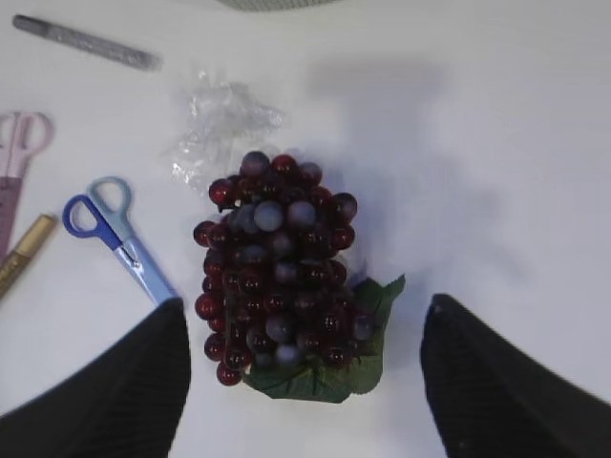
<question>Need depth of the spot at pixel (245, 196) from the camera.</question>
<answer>around 305 millimeters</answer>
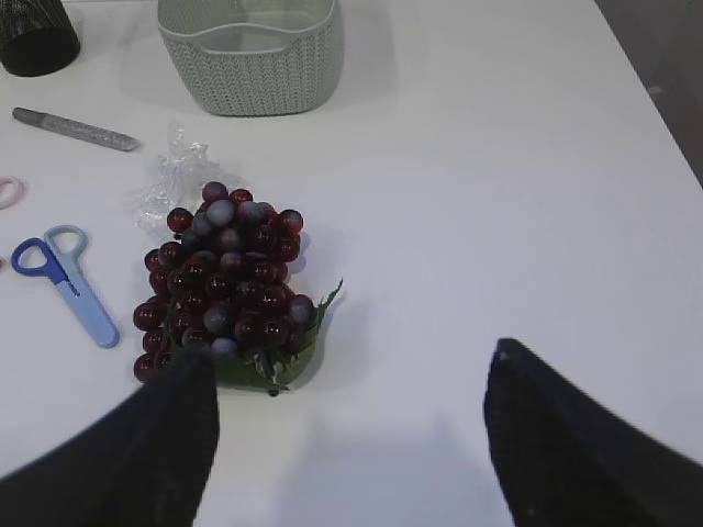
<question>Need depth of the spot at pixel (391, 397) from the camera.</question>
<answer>around 345 millimeters</answer>
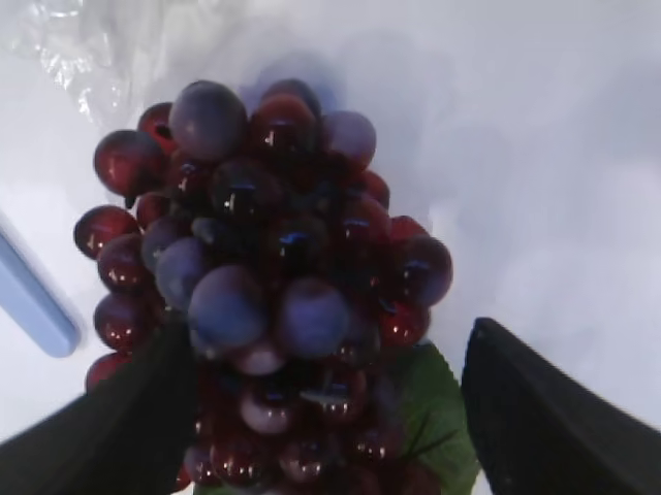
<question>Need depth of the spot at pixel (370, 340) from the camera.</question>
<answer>around 133 millimeters</answer>
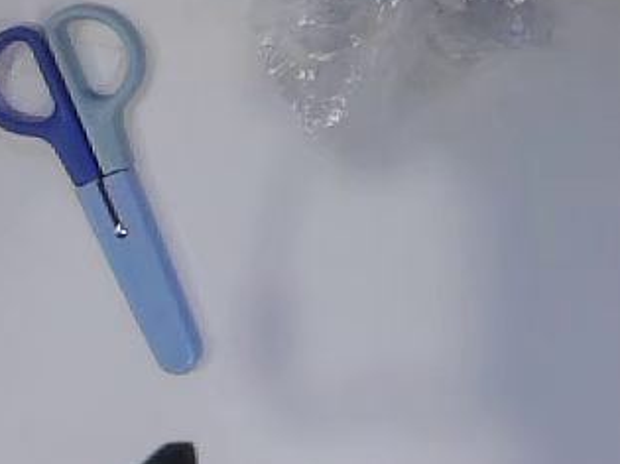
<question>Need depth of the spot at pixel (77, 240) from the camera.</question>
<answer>around 335 millimeters</answer>
